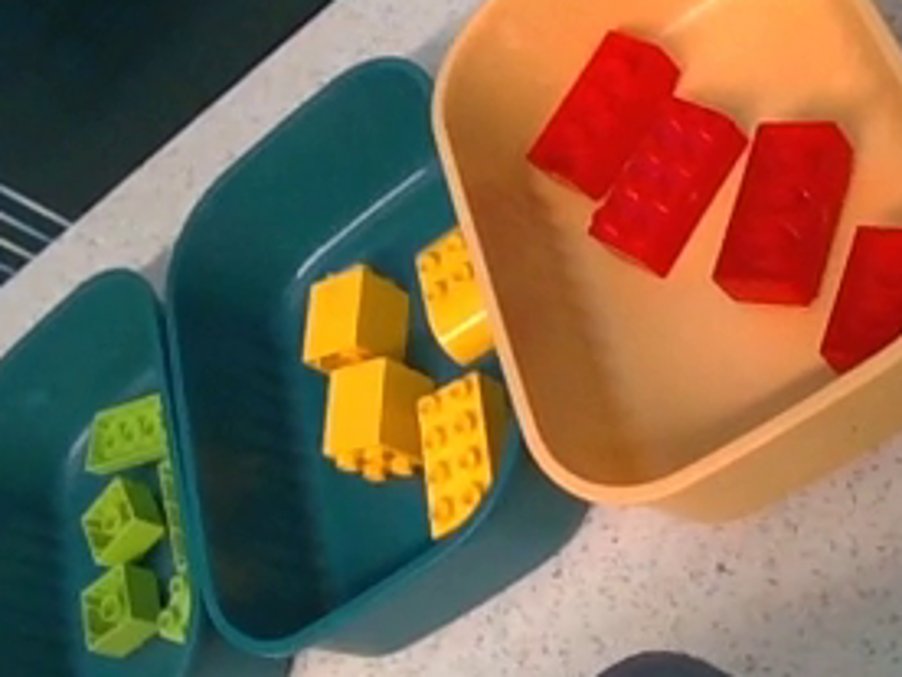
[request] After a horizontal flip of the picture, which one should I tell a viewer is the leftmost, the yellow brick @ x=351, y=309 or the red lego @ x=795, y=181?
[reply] the red lego
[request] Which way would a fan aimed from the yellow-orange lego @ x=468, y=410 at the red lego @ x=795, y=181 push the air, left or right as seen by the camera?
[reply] right
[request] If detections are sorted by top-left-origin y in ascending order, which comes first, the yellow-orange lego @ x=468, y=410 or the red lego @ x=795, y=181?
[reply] the red lego
